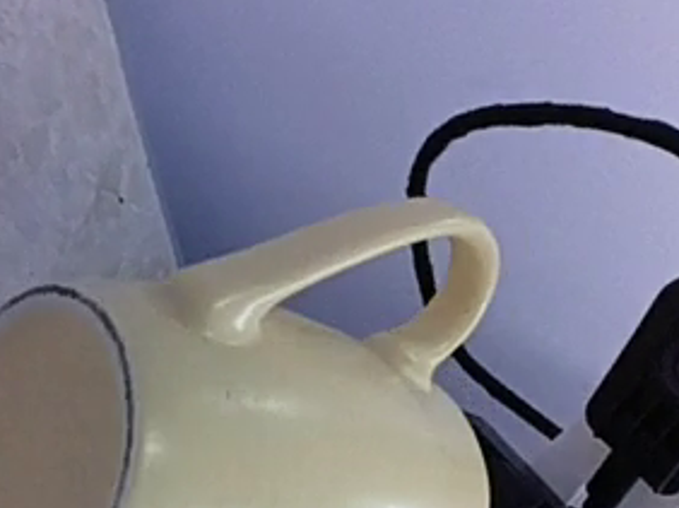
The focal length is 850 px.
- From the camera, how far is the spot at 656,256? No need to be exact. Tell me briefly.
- The spot at 656,256 appears at a camera distance of 24 inches.
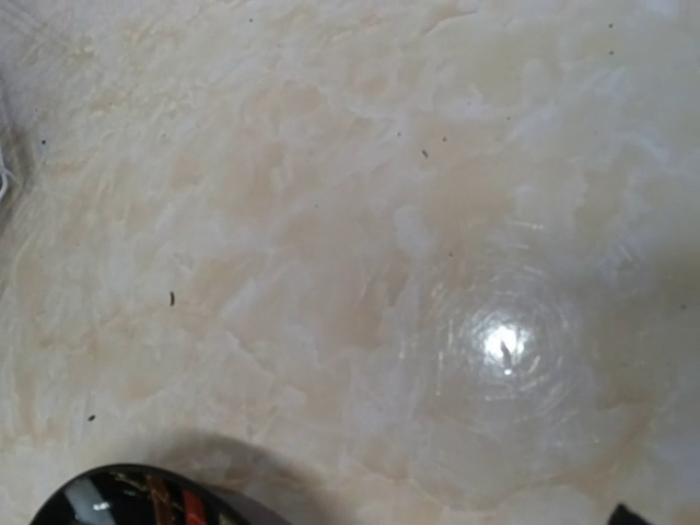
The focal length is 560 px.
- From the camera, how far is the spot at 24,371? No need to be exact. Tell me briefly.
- The spot at 24,371 appears at a camera distance of 13 inches.
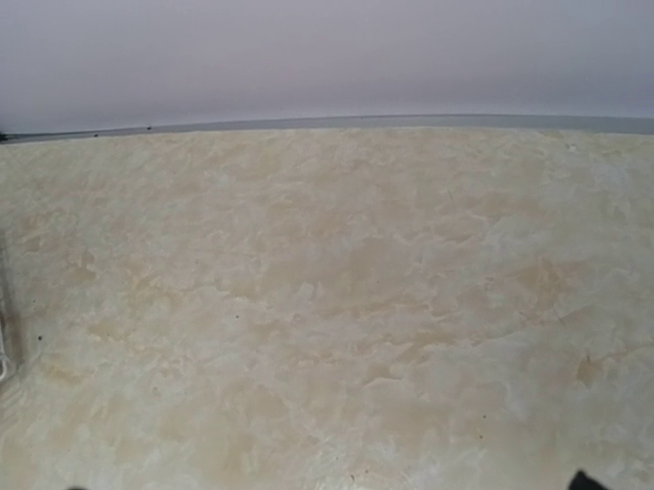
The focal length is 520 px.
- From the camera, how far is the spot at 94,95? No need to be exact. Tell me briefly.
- The spot at 94,95 appears at a camera distance of 26 inches.
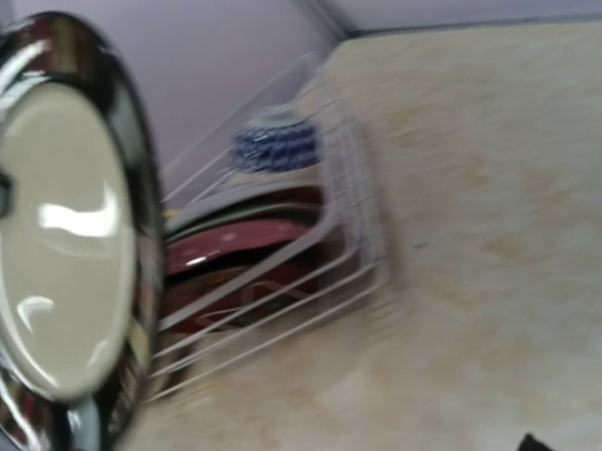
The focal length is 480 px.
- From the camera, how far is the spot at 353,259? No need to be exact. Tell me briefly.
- The spot at 353,259 appears at a camera distance of 18 inches.
